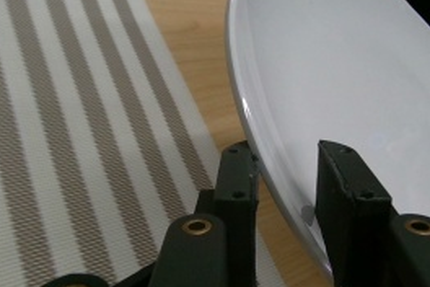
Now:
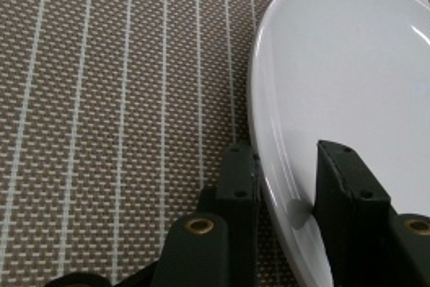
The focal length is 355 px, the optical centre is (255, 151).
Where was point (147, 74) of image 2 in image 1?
out of view
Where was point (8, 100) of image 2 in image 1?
out of view
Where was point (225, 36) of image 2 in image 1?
out of view
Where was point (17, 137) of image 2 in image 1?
out of view
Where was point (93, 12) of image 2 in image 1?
out of view
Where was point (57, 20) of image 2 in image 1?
out of view
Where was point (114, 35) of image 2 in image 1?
out of view
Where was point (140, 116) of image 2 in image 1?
out of view
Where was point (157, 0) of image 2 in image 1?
out of view
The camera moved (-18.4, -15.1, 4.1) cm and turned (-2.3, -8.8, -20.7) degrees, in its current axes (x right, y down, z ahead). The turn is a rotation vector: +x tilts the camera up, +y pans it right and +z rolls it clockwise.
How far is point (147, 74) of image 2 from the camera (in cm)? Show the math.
Same point in image 1: out of view, so can't triangulate
Depth ~ 11.8 cm
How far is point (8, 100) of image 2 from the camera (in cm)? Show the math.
Same point in image 1: out of view, so can't triangulate
Depth ~ 9.5 cm
